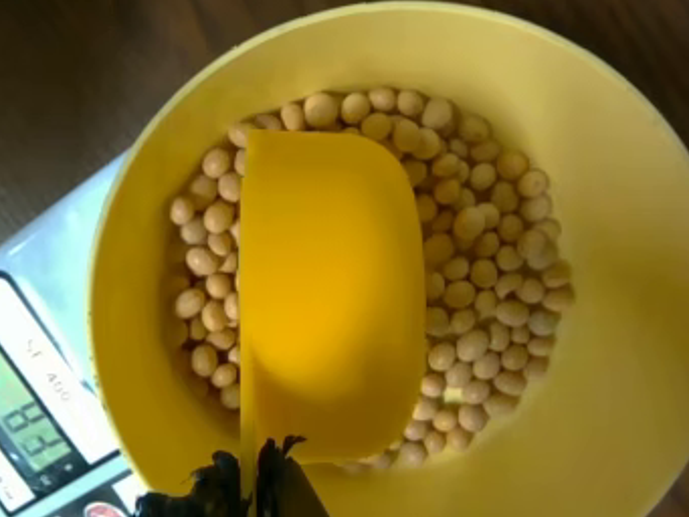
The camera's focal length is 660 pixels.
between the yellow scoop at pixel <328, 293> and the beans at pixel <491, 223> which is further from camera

The beans are more distant.

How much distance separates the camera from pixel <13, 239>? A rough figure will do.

182 mm, roughly.

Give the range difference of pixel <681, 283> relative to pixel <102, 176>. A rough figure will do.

My estimate is -47 mm.

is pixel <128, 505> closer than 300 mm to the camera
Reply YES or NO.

YES

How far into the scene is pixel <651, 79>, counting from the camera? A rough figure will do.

About 206 mm from the camera.

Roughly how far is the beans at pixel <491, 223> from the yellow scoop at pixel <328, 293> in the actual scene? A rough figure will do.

Best guess: 57 mm.

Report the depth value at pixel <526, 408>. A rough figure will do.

The camera is 170 mm from pixel <526, 408>.

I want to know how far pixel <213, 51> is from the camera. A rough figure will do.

Roughly 195 mm.

